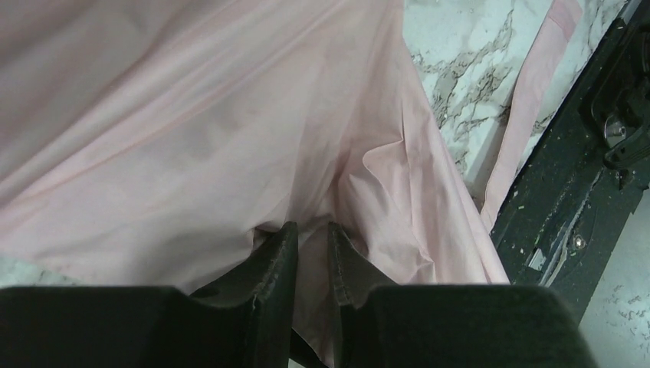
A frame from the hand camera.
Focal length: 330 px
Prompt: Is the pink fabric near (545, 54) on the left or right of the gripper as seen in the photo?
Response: Right.

